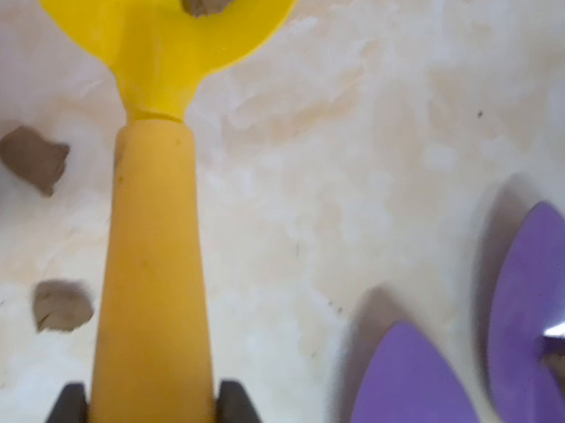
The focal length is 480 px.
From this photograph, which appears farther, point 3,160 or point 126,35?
point 3,160

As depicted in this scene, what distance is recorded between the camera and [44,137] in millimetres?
198

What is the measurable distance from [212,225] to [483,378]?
0.15 metres

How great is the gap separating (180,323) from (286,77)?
17.9 centimetres

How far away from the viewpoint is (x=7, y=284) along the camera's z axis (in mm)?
190

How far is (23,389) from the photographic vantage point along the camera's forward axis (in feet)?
0.63

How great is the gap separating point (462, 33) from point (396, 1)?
0.04 m

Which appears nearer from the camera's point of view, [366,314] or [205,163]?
[205,163]

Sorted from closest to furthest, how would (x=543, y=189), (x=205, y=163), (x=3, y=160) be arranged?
(x=3, y=160), (x=205, y=163), (x=543, y=189)

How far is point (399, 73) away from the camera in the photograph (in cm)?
26.9

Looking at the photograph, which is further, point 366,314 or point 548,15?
point 548,15

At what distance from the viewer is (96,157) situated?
207 mm

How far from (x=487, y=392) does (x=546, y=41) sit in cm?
17.8

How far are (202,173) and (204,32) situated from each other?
114 millimetres

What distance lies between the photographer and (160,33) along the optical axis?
112mm

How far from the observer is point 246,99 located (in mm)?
237

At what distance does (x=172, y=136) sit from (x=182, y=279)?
0.099 feet

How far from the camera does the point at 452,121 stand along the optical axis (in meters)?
0.28

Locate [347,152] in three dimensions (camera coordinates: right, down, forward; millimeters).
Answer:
(29, -29, 255)

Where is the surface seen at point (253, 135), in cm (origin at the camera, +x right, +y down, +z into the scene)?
(-1.5, -3.5, 23.7)

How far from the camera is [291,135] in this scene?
0.803 ft

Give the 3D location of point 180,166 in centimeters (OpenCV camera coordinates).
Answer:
(-2.2, -0.9, 10.2)

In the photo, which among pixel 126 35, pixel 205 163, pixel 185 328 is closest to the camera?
pixel 185 328
